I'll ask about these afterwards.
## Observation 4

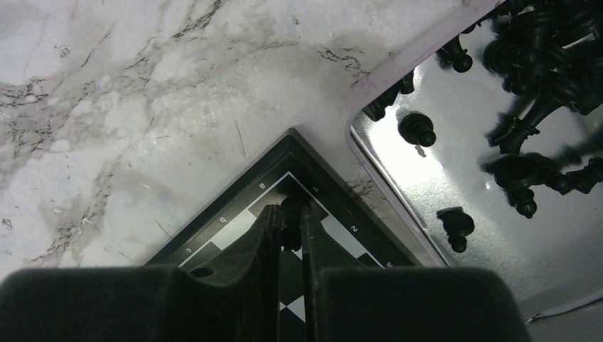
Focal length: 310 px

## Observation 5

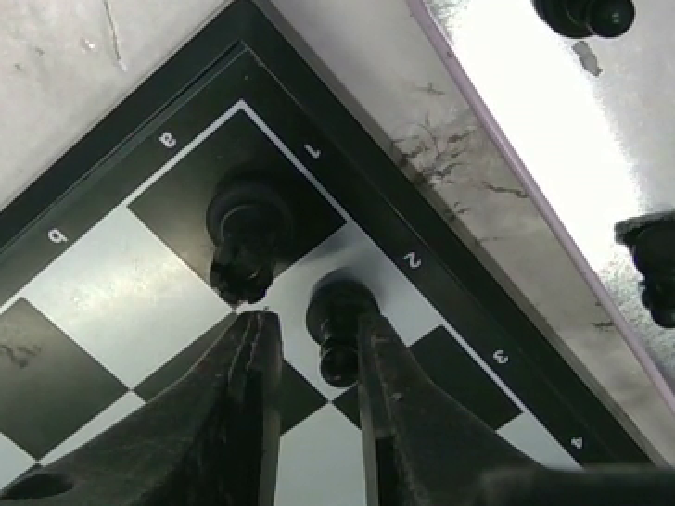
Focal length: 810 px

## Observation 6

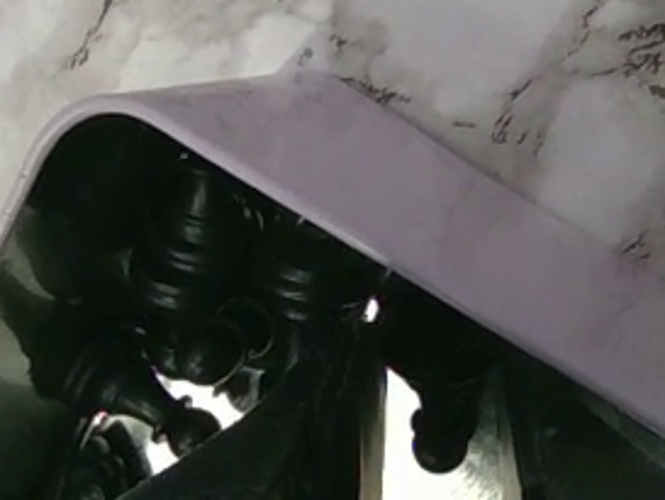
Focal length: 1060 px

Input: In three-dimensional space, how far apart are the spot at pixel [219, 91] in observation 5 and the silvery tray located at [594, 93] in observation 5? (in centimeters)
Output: 7.8
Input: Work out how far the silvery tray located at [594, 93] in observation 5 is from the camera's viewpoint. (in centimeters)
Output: 16.8
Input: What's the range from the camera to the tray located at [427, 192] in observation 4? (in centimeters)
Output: 17.4
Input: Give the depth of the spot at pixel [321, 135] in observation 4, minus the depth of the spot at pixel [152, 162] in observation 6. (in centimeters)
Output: 2.5
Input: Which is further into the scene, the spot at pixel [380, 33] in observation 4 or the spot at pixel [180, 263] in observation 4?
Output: spot at pixel [180, 263] in observation 4
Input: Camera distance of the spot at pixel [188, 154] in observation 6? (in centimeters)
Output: 14.7
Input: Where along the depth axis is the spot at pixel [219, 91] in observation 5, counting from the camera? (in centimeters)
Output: 15.2
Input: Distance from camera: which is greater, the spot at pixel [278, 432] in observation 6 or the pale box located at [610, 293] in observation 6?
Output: pale box located at [610, 293] in observation 6
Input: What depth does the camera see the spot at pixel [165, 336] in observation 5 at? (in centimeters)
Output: 17.6
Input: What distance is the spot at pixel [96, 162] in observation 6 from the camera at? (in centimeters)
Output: 12.8
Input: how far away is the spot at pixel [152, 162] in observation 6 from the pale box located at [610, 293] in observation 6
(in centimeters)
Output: 6.2
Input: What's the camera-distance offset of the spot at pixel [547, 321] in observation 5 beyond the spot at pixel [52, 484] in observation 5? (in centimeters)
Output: 12.1
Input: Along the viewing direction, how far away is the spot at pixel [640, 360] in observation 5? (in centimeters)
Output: 19.8
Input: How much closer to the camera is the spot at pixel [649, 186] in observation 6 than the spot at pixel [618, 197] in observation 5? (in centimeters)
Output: 3.7
